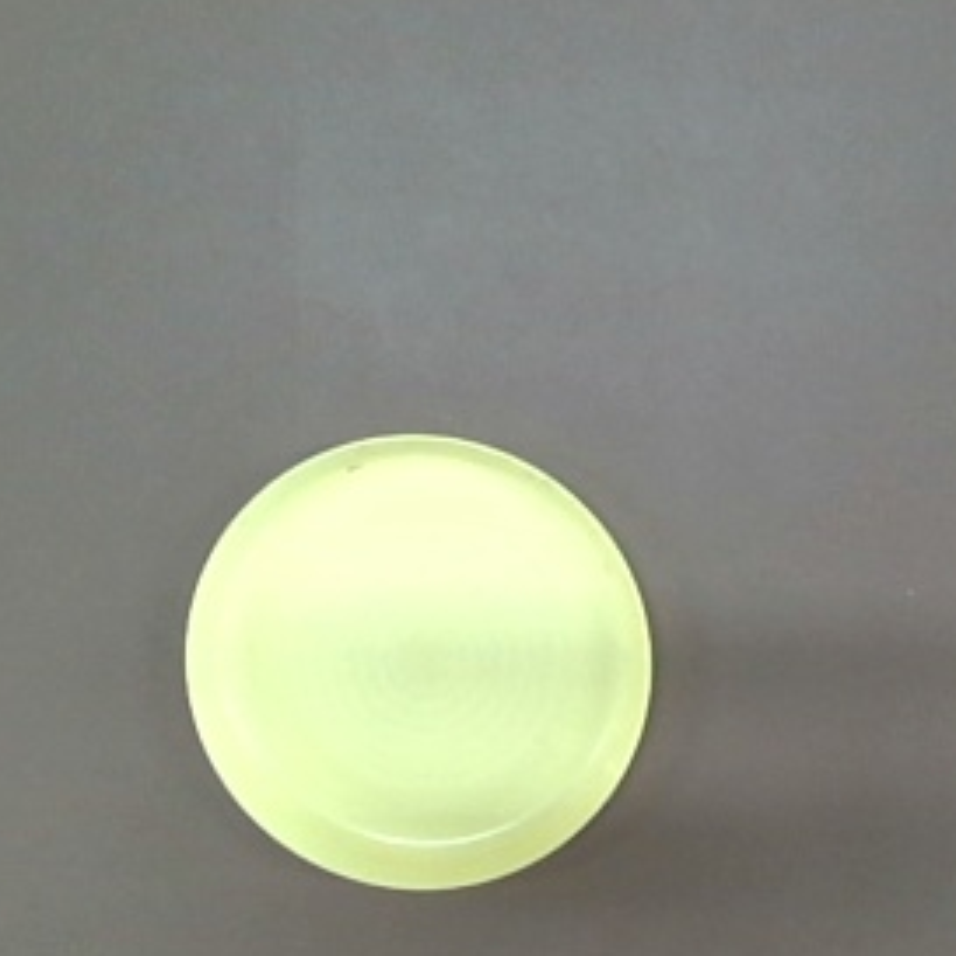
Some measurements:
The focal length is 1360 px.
The width of the bright round disc at pixel <421, 660> is 0.188 m.
